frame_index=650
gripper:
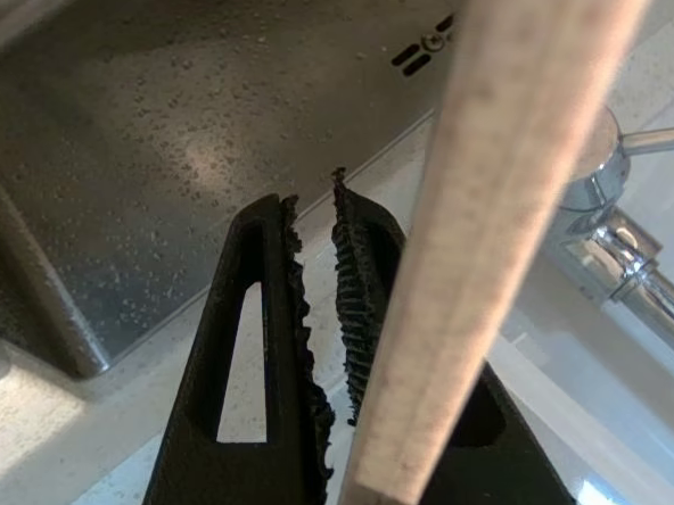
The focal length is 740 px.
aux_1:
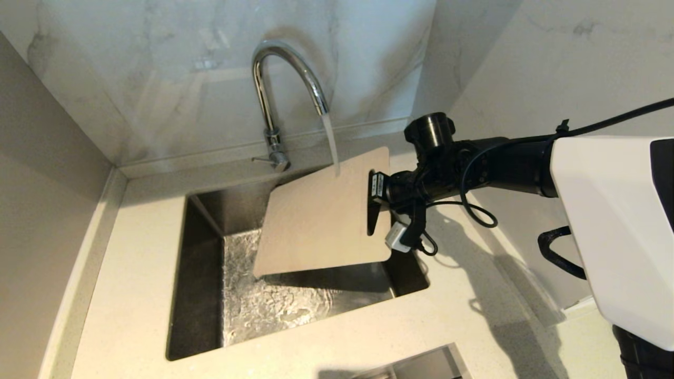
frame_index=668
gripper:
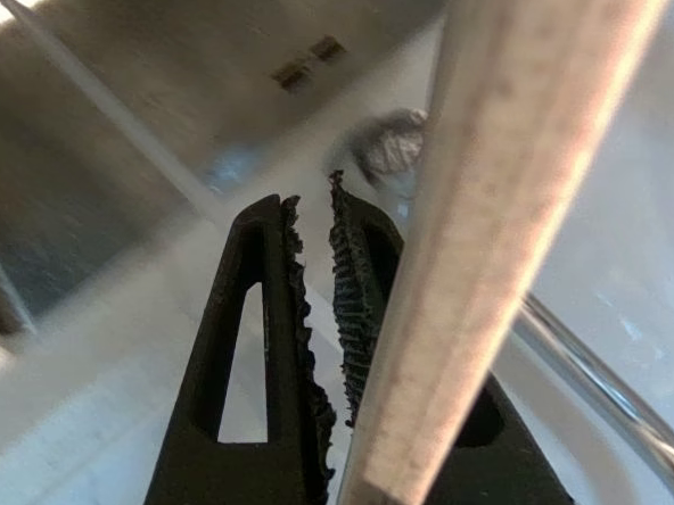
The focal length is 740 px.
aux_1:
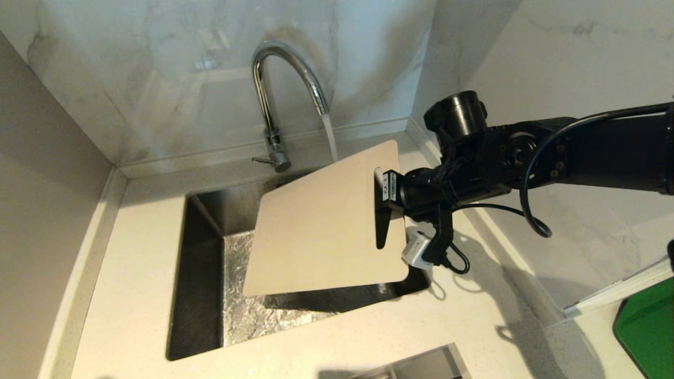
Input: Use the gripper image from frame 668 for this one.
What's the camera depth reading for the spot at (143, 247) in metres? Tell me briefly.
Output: Estimated at 0.436 meters.
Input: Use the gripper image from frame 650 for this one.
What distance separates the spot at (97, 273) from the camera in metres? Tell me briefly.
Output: Approximately 0.365 meters.
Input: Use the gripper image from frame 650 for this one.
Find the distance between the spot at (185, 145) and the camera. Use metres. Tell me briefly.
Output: The spot at (185, 145) sits about 0.387 meters away.
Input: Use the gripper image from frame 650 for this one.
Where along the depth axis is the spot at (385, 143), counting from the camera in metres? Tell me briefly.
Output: It's 0.388 meters away.
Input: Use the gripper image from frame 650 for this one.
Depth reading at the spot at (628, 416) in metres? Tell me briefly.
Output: Approximately 0.428 meters.
